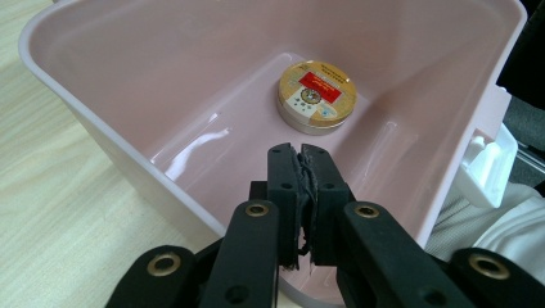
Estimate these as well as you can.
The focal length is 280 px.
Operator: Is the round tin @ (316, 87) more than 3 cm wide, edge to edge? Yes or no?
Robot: yes
